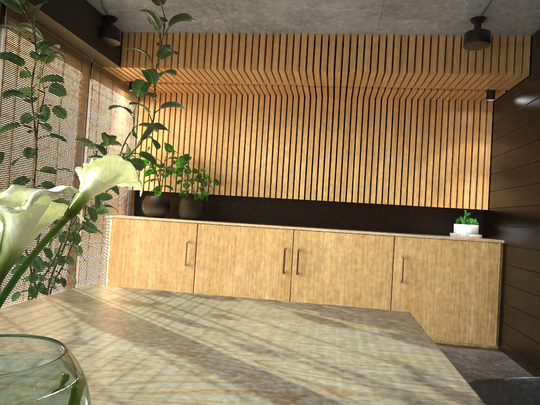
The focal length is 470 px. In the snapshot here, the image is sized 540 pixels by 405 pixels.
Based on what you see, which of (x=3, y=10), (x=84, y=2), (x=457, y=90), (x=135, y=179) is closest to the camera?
(x=135, y=179)

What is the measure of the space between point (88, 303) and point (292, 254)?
150 inches

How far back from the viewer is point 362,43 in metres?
5.26

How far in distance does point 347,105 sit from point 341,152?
0.65 m

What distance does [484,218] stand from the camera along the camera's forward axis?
624 cm

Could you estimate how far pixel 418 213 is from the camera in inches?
252

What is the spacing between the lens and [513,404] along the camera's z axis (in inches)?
65.6

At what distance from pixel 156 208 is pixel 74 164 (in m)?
1.31

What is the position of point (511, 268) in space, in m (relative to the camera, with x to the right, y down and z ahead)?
(2.69, 0.74, 5.22)

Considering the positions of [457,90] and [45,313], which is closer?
[45,313]

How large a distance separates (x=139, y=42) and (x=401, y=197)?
3.87 metres

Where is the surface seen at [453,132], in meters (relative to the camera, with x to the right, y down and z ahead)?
(2.42, -0.93, 6.19)

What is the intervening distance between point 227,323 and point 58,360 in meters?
1.33

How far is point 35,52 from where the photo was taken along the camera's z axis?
3.36 m

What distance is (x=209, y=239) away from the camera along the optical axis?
5.95 metres

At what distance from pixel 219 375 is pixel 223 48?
4740 mm

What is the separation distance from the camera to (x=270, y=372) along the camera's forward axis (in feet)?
4.55

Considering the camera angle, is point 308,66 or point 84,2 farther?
point 308,66

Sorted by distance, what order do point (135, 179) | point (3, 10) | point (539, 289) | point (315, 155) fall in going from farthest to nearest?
1. point (315, 155)
2. point (539, 289)
3. point (3, 10)
4. point (135, 179)

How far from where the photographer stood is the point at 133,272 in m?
6.07

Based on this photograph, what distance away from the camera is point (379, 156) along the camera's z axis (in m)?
6.30

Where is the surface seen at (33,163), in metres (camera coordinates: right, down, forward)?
(-2.28, -0.37, 4.50)

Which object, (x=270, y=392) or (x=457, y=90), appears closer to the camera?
(x=270, y=392)
